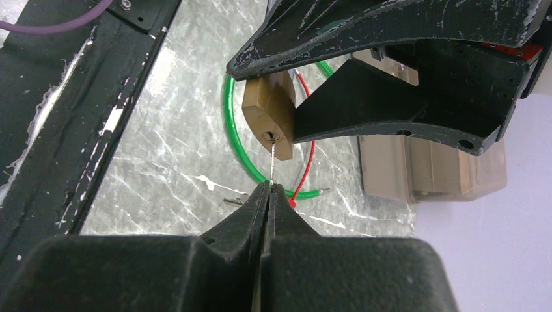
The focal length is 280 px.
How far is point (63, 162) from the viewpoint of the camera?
0.986 feet

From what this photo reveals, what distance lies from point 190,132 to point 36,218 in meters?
0.188

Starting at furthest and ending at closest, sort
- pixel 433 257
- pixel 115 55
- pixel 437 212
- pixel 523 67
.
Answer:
pixel 437 212, pixel 115 55, pixel 523 67, pixel 433 257

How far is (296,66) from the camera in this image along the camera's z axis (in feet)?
0.434

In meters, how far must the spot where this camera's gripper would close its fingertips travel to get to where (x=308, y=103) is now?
0.072

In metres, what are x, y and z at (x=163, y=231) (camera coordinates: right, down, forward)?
(-0.150, 0.099, 0.360)

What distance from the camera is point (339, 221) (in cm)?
56.3

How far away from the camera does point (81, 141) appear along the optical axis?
31.2 centimetres

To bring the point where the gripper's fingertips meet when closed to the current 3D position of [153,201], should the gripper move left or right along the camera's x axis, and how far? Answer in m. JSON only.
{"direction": "left", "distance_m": 0.155}

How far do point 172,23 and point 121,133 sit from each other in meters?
0.166

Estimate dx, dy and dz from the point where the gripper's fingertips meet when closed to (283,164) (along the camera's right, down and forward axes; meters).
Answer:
(0.010, -0.002, 0.336)

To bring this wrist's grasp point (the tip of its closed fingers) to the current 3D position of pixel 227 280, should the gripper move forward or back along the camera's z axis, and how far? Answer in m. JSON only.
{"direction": "back", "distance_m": 0.100}

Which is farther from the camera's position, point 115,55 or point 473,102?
point 115,55

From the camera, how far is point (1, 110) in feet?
0.892

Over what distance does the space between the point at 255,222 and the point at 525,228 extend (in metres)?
0.707

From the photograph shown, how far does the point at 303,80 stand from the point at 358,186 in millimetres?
257

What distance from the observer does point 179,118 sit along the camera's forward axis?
0.381 m

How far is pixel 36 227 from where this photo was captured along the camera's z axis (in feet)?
0.933

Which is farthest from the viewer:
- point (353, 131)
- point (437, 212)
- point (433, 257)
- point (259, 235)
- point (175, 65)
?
point (437, 212)

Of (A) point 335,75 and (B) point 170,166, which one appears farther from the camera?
(B) point 170,166

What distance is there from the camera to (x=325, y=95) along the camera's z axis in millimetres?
188

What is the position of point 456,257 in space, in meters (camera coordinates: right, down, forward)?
(0.403, 0.236, 0.643)

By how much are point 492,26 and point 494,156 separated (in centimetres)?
53.1

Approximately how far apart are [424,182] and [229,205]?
1.146 feet

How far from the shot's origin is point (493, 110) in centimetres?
13.5

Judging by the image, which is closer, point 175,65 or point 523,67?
point 523,67

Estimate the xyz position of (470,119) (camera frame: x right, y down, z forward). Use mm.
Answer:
(98, -18, 144)
